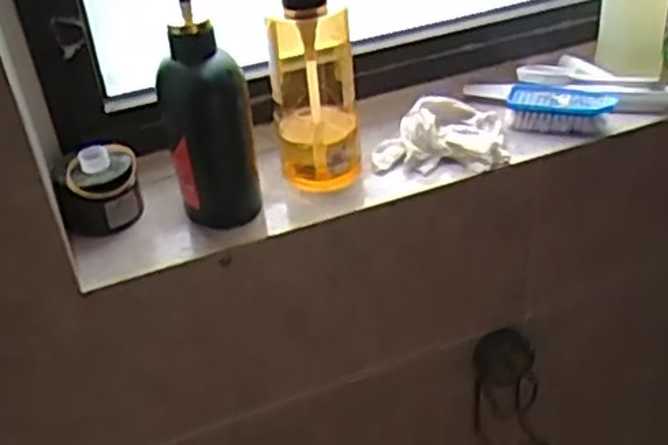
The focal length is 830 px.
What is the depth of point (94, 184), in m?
0.652
